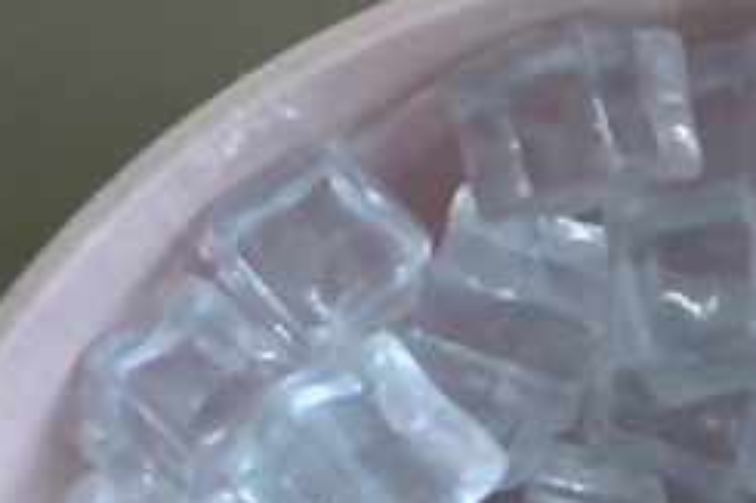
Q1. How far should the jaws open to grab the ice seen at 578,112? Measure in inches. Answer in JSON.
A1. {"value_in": 1.1}

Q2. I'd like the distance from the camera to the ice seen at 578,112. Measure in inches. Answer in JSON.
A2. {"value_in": 7.0}

